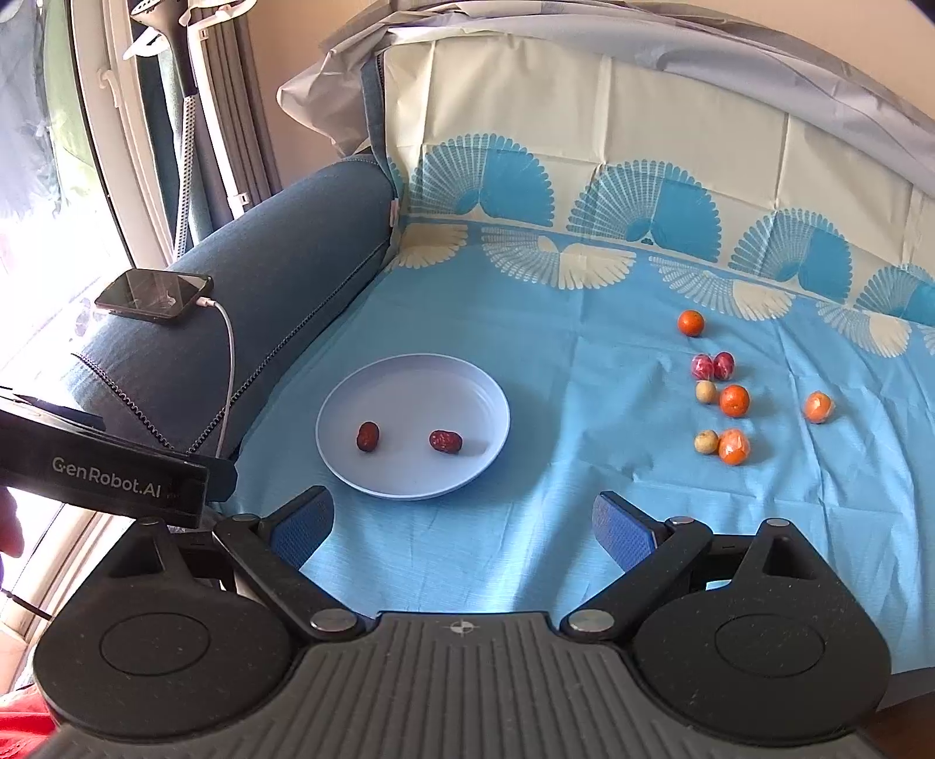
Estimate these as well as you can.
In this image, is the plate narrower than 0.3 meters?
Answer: Yes
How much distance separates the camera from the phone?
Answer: 0.388 meters
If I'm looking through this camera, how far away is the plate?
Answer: 0.486 meters
